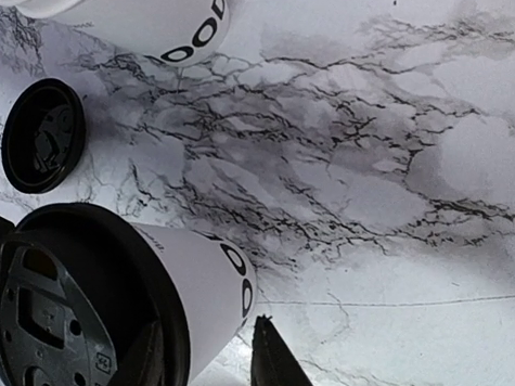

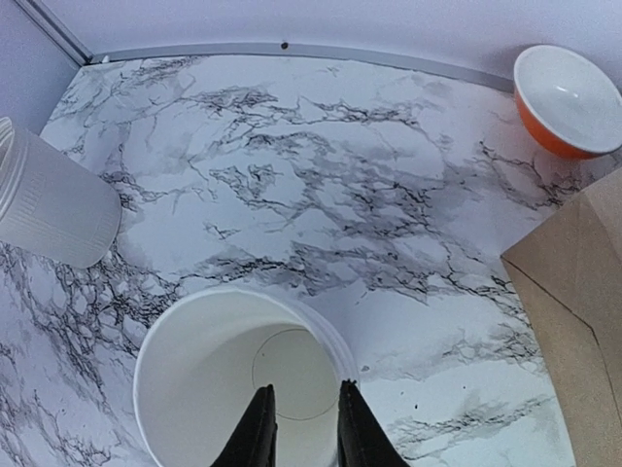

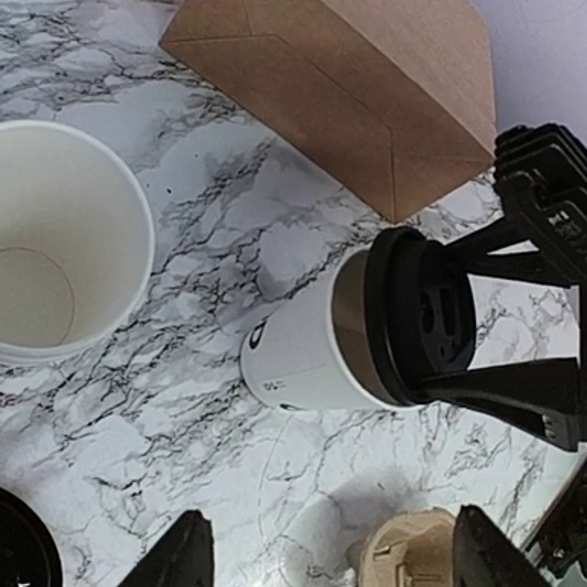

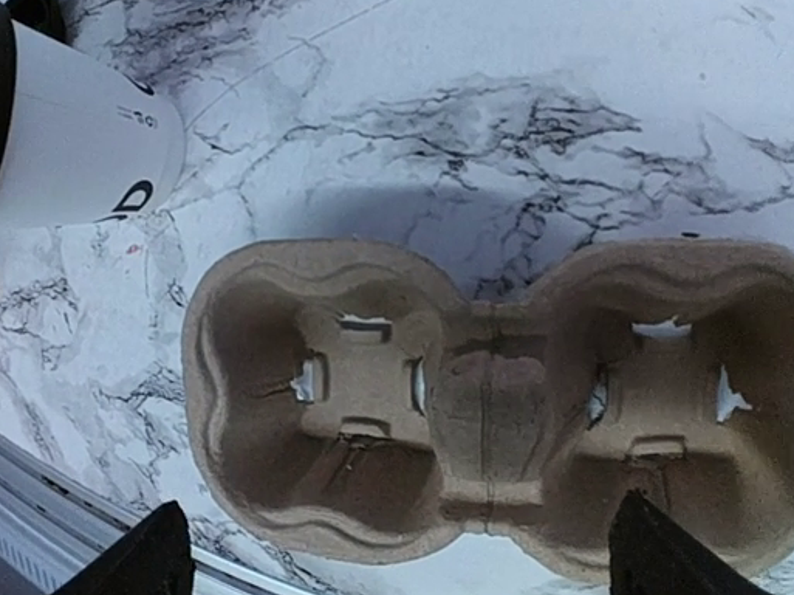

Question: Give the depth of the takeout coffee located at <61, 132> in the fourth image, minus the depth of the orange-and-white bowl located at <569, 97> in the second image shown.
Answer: -80 mm

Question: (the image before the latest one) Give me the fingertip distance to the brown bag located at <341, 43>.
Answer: about 318 mm

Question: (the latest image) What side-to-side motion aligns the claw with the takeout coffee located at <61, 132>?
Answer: 112 mm to the left

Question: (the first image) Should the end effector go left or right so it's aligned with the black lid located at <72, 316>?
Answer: left

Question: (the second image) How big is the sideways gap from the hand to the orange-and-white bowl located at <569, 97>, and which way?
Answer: 252 mm to the right

